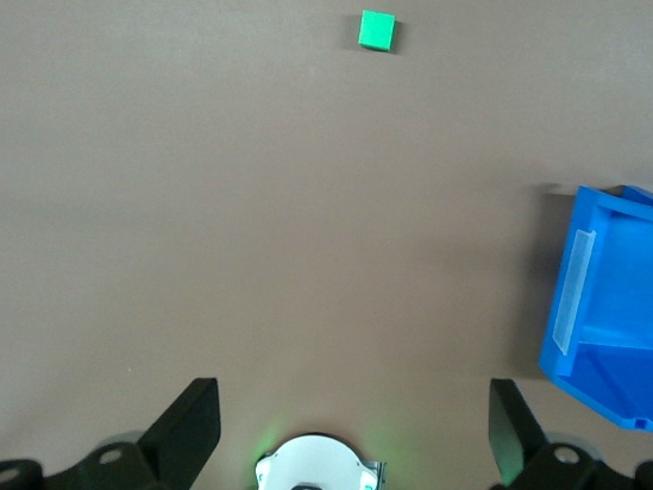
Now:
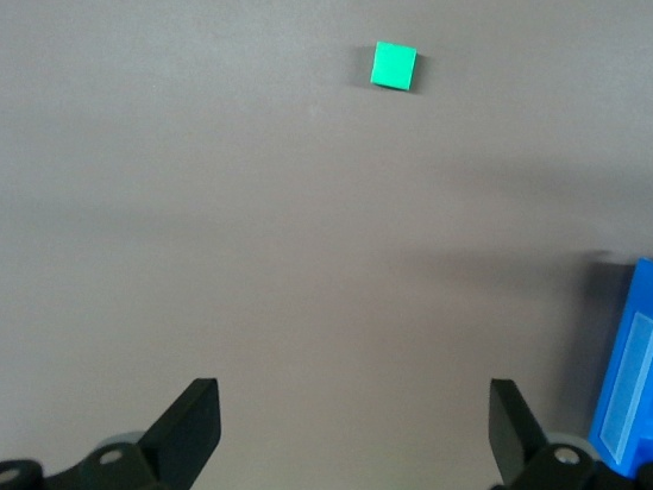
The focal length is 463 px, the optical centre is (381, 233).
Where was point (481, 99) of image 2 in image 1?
[449, 57]
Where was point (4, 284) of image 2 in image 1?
[55, 223]
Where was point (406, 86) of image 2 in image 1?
[387, 47]
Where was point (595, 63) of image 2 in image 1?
[541, 26]
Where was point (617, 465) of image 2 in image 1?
[564, 356]
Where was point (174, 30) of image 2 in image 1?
[196, 4]
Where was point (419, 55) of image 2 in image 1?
[397, 21]
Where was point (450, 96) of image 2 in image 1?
[423, 56]
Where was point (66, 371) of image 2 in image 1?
[106, 298]
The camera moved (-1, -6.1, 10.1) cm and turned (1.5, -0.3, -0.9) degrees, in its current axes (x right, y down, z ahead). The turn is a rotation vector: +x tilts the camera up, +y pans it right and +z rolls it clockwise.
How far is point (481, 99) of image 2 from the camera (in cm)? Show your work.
In image 1: (449, 57)
Lens distortion: small
With the camera's turn undone = (449, 57) rotated by (-1.5, 0.3, 0.9) degrees = (453, 72)
Shift in x = 453 - 481 = -28 px
Pixels from centre = 453 - 381 = 72 px
Depth = (focal length · move right - pixels from centre · move ahead) / shift = (463 · (-1) - 72 · 10.1) / (-28) = (-463 - 727.2) / (-28) = -1190.2 / (-28) = 42.5 cm
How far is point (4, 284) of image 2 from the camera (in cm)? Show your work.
In image 1: (55, 223)
Lens distortion: small
With the camera's turn undone = (55, 223) rotated by (-1.5, 0.3, 0.9) degrees = (59, 230)
Shift in x = 59 - 4 = 55 px
Pixels from centre = 59 - 381 = -322 px
Depth = (focal length · move right - pixels from centre · move ahead) / shift = (463 · (-1) - (-322) · 10.1) / 55 = (-463 - (-3252.2)) / 55 = 2789.2 / 55 = 50.7 cm
